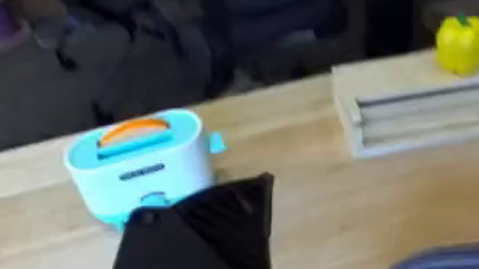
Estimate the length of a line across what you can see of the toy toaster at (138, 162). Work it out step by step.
Real size ~ 13.4 cm
Edge pixels: (79, 191), (204, 132)
Size in pixels = sqrt((204 - 79)**2 + (191 - 132)**2) = 138 px
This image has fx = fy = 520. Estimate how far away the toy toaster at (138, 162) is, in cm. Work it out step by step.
Depth = focal length * real size / size in pixels = 520 * 13.4 / 138 = 50.5 cm
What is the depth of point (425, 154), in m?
0.548
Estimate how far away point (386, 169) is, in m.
0.540
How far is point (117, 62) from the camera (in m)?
2.155
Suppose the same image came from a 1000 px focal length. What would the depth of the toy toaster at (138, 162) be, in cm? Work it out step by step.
Depth = focal length * real size / size in pixels = 1000 * 13.4 / 138 = 97.1 cm
